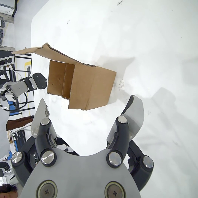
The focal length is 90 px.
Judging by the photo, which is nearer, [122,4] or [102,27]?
[122,4]

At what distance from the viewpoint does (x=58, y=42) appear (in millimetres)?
312

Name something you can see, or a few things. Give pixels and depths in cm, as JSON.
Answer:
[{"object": "carton", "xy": [90, 85], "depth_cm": 15.7}]

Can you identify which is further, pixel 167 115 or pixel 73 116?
pixel 73 116

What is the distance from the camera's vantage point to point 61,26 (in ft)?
0.946

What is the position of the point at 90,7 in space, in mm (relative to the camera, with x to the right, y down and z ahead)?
(-20, -237, 211)

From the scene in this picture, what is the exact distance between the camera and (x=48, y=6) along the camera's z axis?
12.54 inches

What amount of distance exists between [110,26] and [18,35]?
12.541ft

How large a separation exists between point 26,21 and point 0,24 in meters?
2.233

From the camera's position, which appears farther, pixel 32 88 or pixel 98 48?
pixel 32 88

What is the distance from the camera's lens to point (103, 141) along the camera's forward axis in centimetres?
25.7

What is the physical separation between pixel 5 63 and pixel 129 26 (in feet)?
1.155

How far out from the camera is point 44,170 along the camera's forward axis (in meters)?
0.047

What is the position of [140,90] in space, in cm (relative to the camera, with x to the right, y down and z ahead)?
(7.9, -1.7, 18.2)

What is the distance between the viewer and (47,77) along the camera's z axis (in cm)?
39.9

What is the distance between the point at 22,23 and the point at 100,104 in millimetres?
3590

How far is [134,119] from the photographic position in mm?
87

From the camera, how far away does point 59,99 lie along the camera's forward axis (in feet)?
1.207
